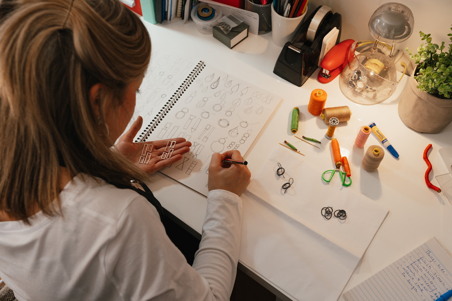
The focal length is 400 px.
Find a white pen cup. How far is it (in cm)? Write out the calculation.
Position in the image: (285, 27)
Edges: (272, 39), (307, 6)
Size in the image = √((307 − 272)² + (39 − 6)²) = 48 px
Real size ≈ 12.1 cm
Distance from the camera = focal length × real size / size in the image = 400 × 12.1 / 48 = 100.8 cm
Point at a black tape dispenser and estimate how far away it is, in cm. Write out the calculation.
Position in the image: (306, 46)
Edges: (285, 78), (331, 10)
Size in the image = √((331 − 285)² + (78 − 10)²) = 82 px
Real size ≈ 19.8 cm
Distance from the camera = focal length × real size / size in the image = 400 × 19.8 / 82 = 96.6 cm
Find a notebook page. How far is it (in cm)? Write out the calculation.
Position in the image: (214, 122)
Edges: (164, 173), (250, 84)
Size in the image = √((250 − 164)² + (173 − 84)²) = 124 px
Real size ≈ 28.7 cm
Distance from the camera = focal length × real size / size in the image = 400 × 28.7 / 124 = 92.6 cm
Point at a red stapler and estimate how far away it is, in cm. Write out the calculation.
Position in the image: (334, 61)
Edges: (320, 82), (350, 39)
Size in the image = √((350 − 320)² + (82 − 39)²) = 52 px
Real size ≈ 12.7 cm
Distance from the camera = focal length × real size / size in the image = 400 × 12.7 / 52 = 97.7 cm
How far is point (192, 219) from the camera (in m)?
0.804
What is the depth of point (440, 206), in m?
0.792
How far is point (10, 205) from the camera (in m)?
0.591
